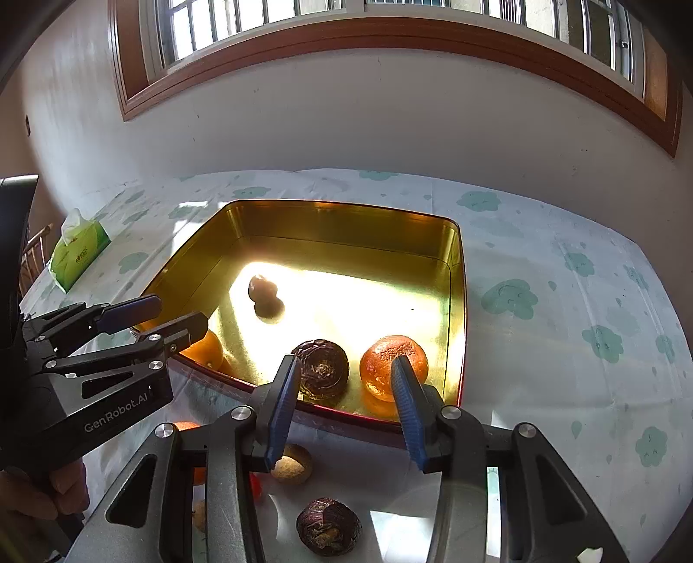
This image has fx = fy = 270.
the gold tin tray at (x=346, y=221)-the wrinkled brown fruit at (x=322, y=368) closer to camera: the wrinkled brown fruit
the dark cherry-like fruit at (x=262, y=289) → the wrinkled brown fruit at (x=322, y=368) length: 9.3cm
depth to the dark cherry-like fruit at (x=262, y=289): 21.2cm
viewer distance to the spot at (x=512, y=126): 34.8cm
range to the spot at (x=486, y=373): 16.7cm
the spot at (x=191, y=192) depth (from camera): 41.8cm
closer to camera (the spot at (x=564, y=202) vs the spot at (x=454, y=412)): the spot at (x=454, y=412)
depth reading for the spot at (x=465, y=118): 37.4cm
